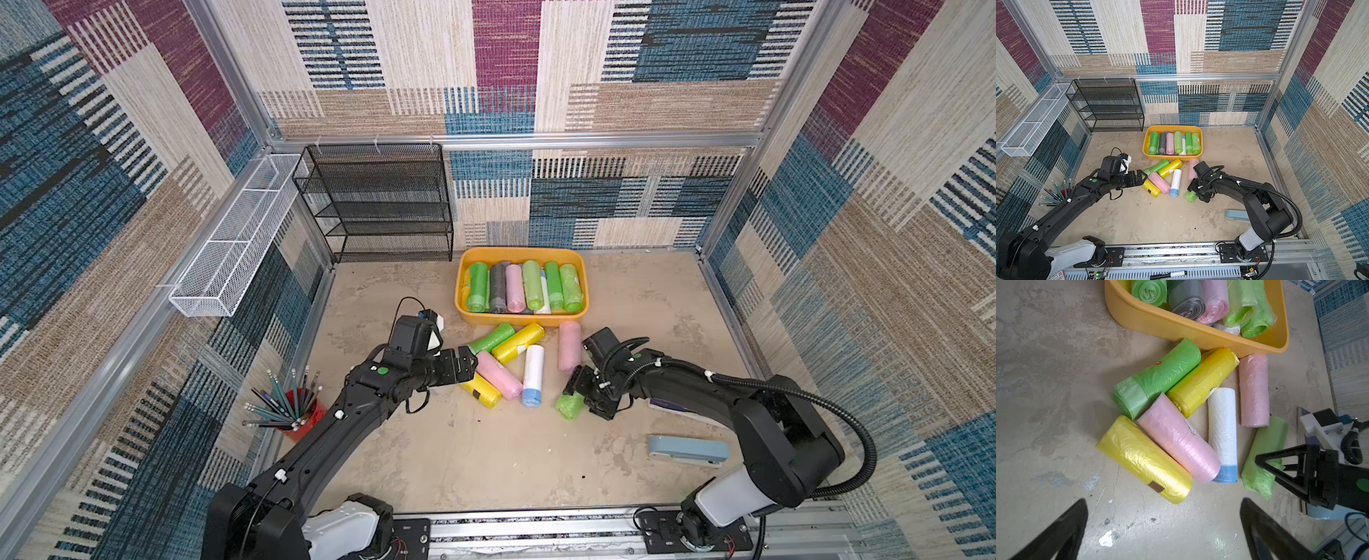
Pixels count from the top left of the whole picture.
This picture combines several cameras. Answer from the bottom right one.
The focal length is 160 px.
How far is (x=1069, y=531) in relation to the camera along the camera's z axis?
0.07m

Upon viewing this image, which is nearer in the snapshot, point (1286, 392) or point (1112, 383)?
point (1112, 383)

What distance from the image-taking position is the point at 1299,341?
516mm

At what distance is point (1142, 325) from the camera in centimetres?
20.6

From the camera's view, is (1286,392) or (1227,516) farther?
(1286,392)

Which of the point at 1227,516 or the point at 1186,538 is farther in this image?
the point at 1227,516

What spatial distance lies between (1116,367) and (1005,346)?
0.387 feet

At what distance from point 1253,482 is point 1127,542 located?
8.62 inches

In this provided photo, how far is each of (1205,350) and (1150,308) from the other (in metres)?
0.14

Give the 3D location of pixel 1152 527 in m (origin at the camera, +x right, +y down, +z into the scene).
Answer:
(-0.043, 0.141, 0.221)

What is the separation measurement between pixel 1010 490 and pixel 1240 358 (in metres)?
0.40

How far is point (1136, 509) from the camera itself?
0.691 feet

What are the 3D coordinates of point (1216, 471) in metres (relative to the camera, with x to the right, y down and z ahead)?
(0.046, 0.066, 0.227)

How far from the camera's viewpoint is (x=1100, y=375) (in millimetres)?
203

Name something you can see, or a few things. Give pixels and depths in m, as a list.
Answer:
- yellow roll (1145, 459): 0.181 m
- orange-yellow storage box (1167, 326): 0.205 m

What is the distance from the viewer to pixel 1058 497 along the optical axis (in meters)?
0.16

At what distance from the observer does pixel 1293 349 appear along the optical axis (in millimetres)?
489

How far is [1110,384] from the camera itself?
20.9cm
